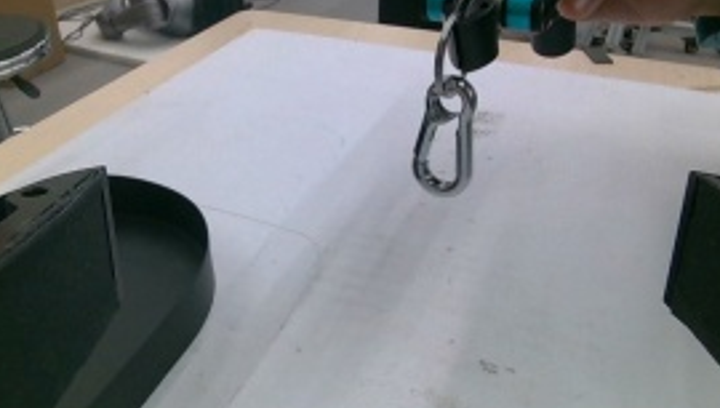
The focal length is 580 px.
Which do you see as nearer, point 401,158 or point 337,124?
point 401,158

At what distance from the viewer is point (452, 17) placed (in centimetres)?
20.2

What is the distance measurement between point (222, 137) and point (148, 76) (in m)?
0.201

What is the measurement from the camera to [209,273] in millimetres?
296

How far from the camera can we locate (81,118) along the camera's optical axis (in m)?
0.509

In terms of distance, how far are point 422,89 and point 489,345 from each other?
29.2 centimetres

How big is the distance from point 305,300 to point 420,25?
2.028 m

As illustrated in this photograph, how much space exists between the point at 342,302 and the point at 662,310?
166 mm

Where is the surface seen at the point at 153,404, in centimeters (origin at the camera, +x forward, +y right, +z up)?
(25.7, -9.1, -8.8)

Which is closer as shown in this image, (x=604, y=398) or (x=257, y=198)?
(x=604, y=398)

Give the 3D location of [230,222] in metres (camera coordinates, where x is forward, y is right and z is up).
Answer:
(0.363, -0.082, -0.011)

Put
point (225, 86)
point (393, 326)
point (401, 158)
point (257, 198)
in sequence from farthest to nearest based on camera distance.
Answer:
point (225, 86) > point (401, 158) > point (257, 198) > point (393, 326)

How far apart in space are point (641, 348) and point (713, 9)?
0.590ft

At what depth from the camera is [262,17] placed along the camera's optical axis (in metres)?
0.757

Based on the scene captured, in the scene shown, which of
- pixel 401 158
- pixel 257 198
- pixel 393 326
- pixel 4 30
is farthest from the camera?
pixel 4 30

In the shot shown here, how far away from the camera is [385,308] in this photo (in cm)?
30.6

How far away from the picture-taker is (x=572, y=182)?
40.5 cm

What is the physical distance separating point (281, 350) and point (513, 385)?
108 millimetres

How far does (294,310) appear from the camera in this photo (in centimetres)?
30.3

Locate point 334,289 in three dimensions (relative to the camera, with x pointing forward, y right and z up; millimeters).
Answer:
(317, -14, -46)

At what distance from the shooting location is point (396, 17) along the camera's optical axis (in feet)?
7.246

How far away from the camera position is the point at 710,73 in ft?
1.896

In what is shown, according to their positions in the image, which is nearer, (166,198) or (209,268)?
(209,268)
